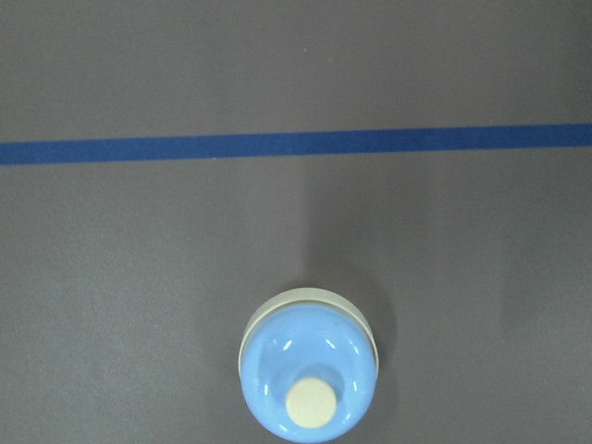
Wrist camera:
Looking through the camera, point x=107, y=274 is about 8.6 inches away.
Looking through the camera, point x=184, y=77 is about 8.0 inches away.
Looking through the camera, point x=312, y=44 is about 7.8 inches away.
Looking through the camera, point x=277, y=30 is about 7.8 inches away.
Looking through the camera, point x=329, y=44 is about 7.8 inches away.
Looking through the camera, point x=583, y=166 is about 8.1 inches away.
